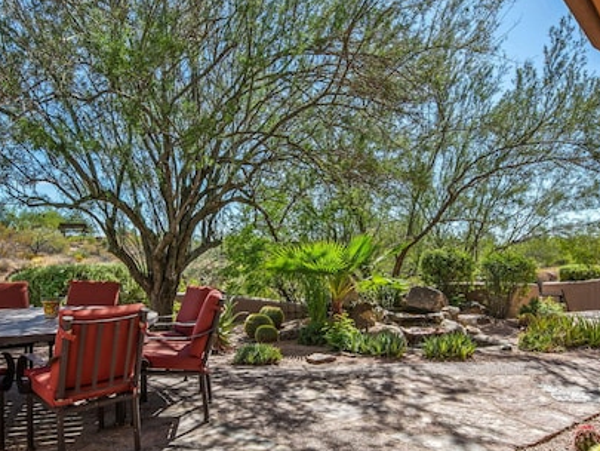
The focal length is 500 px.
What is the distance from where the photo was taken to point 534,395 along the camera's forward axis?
423 cm

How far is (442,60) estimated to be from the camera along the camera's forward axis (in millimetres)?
6426

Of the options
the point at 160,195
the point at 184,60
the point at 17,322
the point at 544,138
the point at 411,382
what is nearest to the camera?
the point at 17,322

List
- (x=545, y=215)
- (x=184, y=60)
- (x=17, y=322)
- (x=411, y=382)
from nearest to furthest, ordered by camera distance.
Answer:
(x=17, y=322), (x=411, y=382), (x=184, y=60), (x=545, y=215)

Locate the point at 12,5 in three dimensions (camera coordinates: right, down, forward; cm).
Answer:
(-303, -231, 532)

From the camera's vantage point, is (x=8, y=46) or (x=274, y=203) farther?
(x=274, y=203)

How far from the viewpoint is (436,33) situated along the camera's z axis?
705 centimetres

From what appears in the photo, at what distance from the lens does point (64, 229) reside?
25.9 ft

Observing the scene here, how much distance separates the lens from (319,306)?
752 cm

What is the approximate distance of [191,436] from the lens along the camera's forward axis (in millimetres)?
3384

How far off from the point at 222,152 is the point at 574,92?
272 inches

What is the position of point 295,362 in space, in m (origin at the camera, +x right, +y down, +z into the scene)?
(-0.06, 1.74, 6.22)

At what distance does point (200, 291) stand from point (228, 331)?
2.90 meters

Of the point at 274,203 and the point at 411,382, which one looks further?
the point at 274,203

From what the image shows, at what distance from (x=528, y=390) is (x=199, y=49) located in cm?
490

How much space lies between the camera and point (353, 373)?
5.20 m

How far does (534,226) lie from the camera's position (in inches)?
480

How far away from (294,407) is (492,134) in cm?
798

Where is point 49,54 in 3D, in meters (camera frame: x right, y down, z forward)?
(-2.44, -1.65, 4.89)

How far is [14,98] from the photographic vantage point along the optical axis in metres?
4.58

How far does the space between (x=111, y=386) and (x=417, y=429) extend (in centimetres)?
209

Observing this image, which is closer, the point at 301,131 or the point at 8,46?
the point at 8,46

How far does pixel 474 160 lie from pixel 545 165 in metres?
1.53
